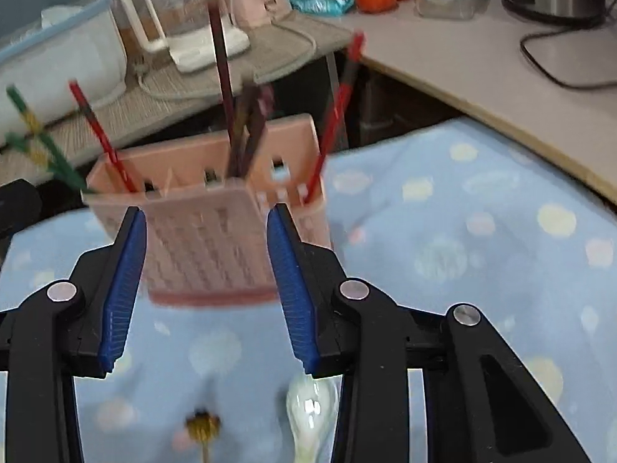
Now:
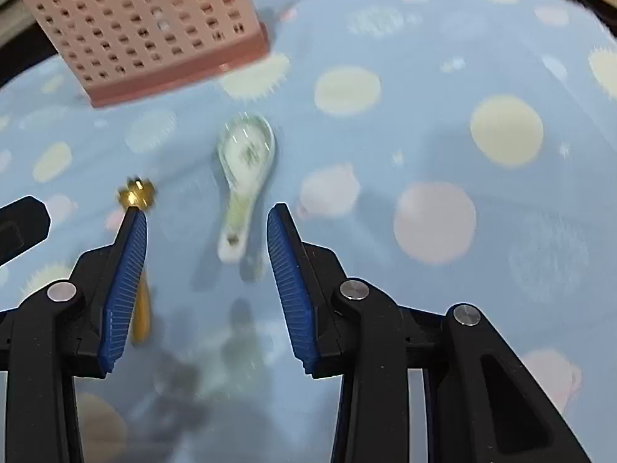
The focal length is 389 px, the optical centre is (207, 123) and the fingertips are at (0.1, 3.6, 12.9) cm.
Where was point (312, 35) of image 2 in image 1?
[380, 267]
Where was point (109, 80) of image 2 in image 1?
[174, 289]
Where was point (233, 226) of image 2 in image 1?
out of view
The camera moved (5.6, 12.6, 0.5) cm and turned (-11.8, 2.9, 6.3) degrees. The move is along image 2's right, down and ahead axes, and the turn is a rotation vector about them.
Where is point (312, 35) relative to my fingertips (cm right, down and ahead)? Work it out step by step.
In image 1: (380, 267)
Lens distortion: too large to triangulate
Estimated depth ~ 32.8 cm
Right of the camera ~ 9.3 cm
Down from the camera ~ -7.7 cm
From the fingertips = (right, down, depth) - fingertips = (9.3, -7.7, 32.8) - (0.1, 3.6, 12.9) = (9.2, -11.3, 19.9) cm
Is that point where the fingertips would close? no
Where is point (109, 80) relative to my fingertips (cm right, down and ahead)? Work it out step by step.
In image 1: (174, 289)
Lens distortion: too large to triangulate
Estimated depth ~ 35.7 cm
Right of the camera ~ -9.2 cm
Down from the camera ~ -4.1 cm
From the fingertips = (right, down, depth) - fingertips = (-9.2, -4.1, 35.7) - (0.1, 3.6, 12.9) = (-9.3, -7.7, 22.8) cm
Is that point where the fingertips would close? no
